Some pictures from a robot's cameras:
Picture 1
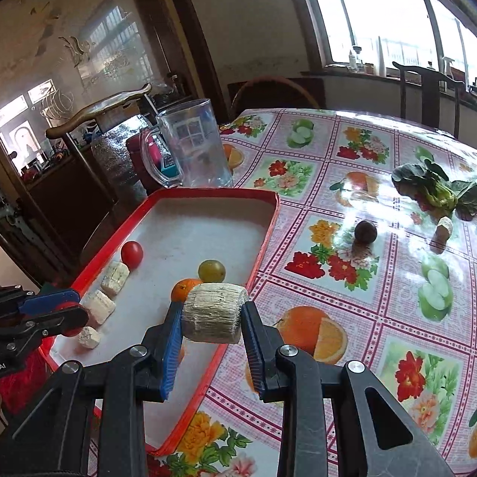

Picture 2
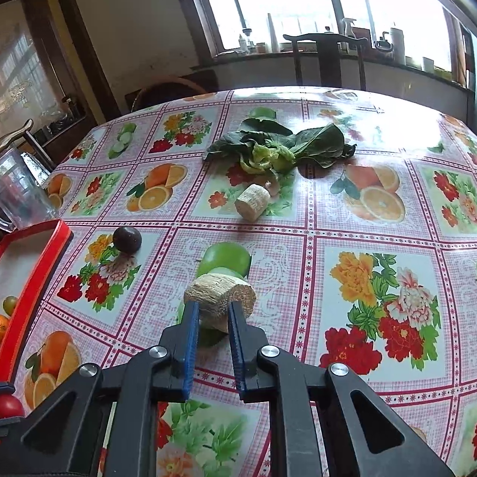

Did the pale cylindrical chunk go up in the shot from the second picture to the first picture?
No.

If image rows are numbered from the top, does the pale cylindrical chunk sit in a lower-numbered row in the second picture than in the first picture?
Yes.

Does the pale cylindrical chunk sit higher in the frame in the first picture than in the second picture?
No.

